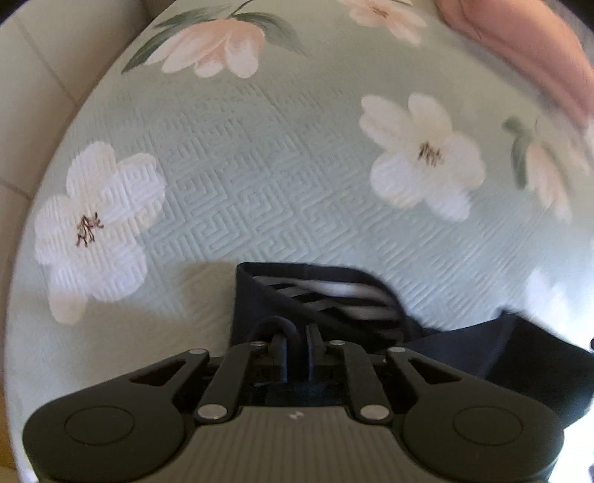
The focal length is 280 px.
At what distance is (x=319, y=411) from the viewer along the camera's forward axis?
6.2 cm

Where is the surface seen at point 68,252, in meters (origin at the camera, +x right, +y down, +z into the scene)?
(-0.244, -0.009, 0.227)

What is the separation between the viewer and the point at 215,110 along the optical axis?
0.27 meters

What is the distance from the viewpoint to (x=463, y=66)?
0.36m

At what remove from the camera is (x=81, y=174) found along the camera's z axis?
241mm

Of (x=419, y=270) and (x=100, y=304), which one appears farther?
(x=419, y=270)

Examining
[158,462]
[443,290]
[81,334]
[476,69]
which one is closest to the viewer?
[158,462]

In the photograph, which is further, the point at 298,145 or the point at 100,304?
the point at 298,145

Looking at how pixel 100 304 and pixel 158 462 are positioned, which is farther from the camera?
pixel 100 304

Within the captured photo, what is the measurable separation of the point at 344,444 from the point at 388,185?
28.1 centimetres

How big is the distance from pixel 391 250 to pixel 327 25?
37.8 centimetres

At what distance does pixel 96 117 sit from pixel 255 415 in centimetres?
38.6

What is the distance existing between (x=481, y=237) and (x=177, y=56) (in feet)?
1.55

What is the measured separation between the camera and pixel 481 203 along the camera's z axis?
303mm

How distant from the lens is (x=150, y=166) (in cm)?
25.4

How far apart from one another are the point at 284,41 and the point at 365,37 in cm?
14.3

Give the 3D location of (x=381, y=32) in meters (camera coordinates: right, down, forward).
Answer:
(0.154, -0.400, 0.345)

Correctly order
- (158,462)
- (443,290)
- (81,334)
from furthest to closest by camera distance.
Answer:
(443,290) > (81,334) > (158,462)

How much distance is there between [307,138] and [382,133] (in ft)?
0.32

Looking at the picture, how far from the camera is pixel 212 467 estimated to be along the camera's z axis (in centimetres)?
4.3

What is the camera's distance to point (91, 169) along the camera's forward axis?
24.4 cm

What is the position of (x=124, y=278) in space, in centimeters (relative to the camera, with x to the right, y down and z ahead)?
(-16.4, 1.8, 23.3)

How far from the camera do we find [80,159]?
244mm
